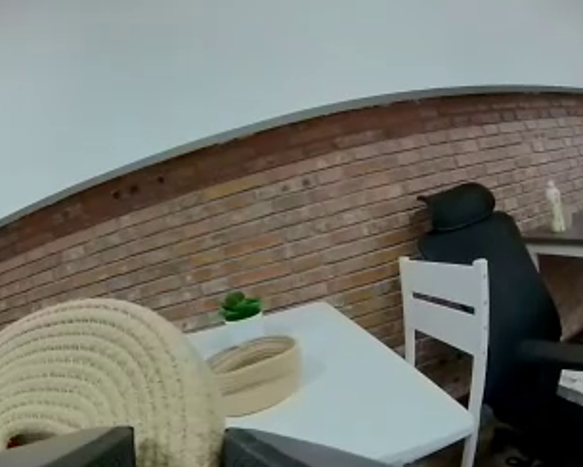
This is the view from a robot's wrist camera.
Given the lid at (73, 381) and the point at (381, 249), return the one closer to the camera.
The lid at (73, 381)
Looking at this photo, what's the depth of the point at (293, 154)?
Approximately 118.4 cm
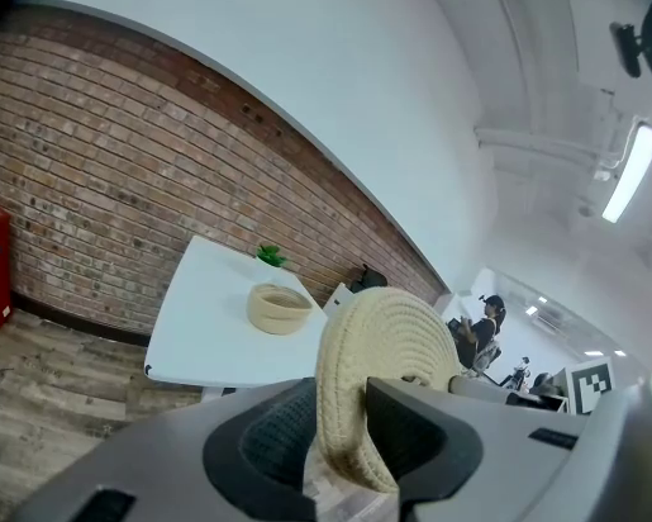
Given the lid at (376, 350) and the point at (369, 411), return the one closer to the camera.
The point at (369, 411)
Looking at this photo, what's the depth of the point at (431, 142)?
Approximately 120.1 cm
